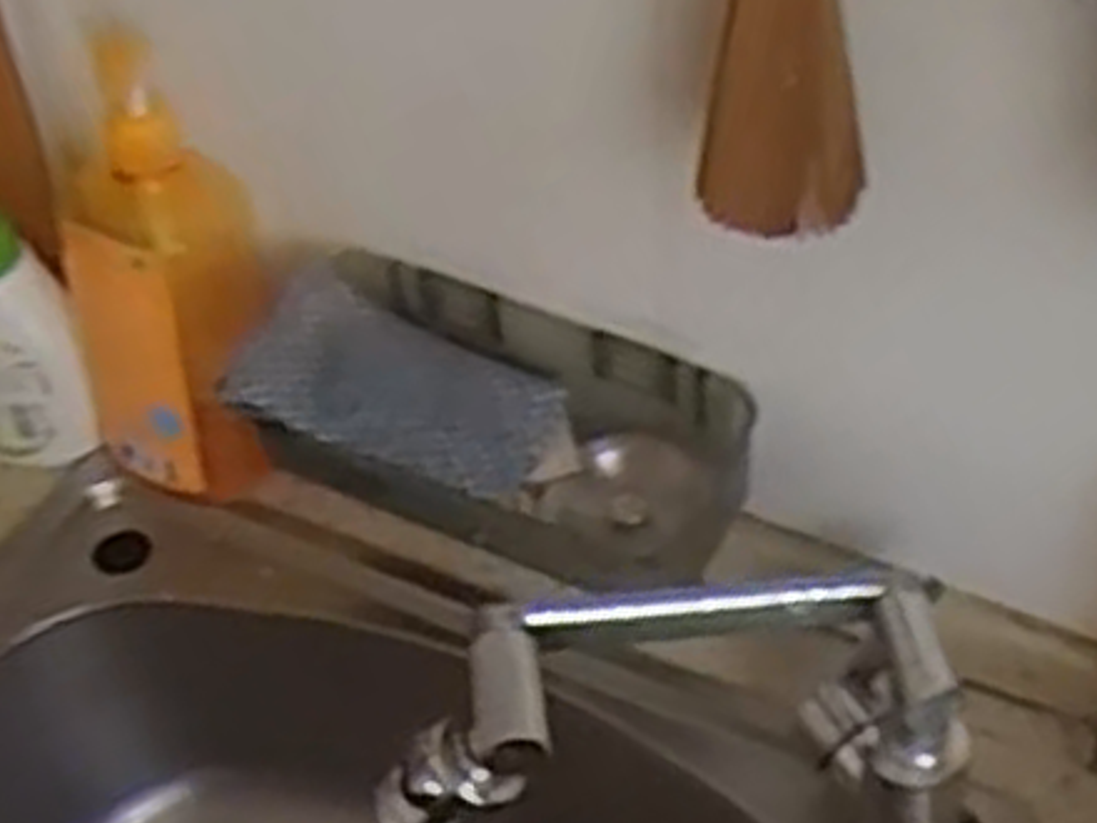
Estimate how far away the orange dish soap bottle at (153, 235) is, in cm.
89.3
